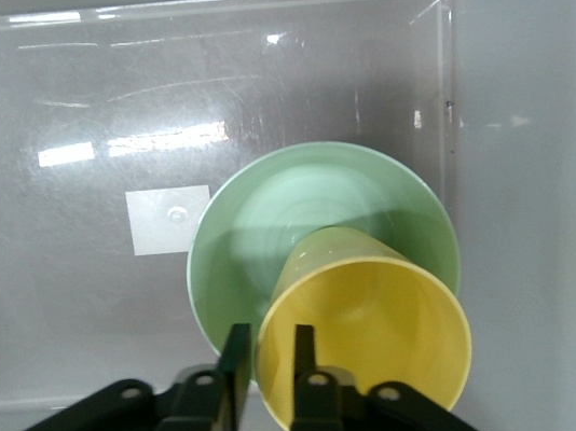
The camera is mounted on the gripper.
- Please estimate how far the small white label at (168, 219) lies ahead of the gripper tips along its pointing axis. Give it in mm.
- 62 mm
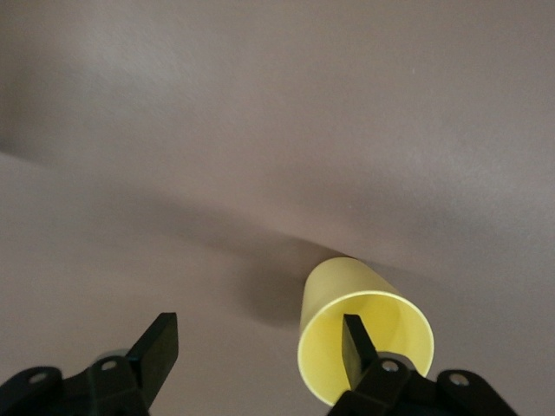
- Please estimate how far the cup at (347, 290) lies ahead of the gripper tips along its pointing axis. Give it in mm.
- 13 mm
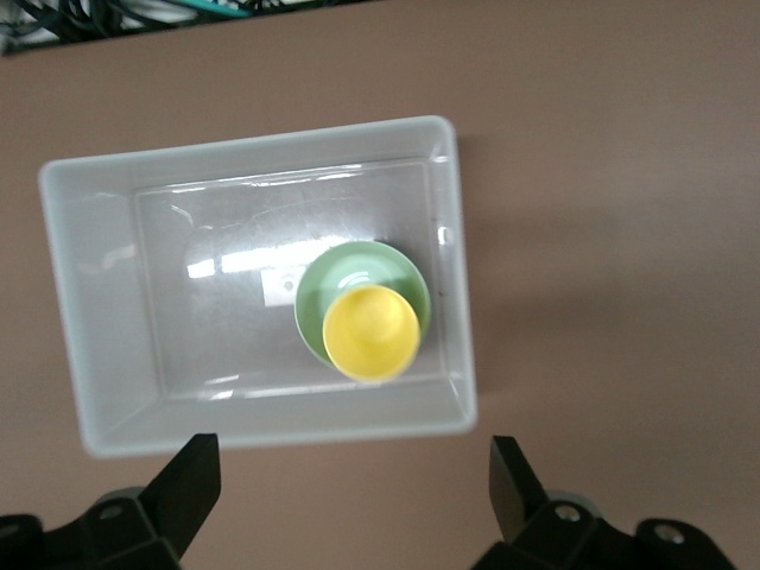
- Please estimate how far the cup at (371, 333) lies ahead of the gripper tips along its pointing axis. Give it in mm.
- 216 mm
